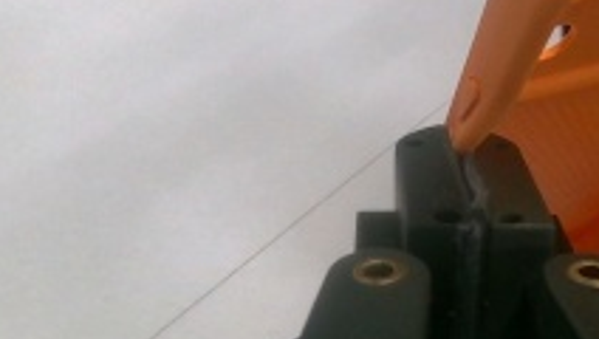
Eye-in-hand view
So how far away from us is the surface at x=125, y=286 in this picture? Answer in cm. roughly 23.3 centimetres
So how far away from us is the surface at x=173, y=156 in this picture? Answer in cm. roughly 26.4 centimetres
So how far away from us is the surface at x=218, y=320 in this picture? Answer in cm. roughly 23.4 centimetres
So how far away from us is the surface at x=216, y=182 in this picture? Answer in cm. roughly 26.3 centimetres
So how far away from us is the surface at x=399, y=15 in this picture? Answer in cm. roughly 34.2 centimetres
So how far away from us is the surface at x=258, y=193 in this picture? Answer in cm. roughly 26.5 centimetres
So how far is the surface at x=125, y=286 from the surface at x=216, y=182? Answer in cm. roughly 5.6 centimetres
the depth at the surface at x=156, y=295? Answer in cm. roughly 23.4 centimetres
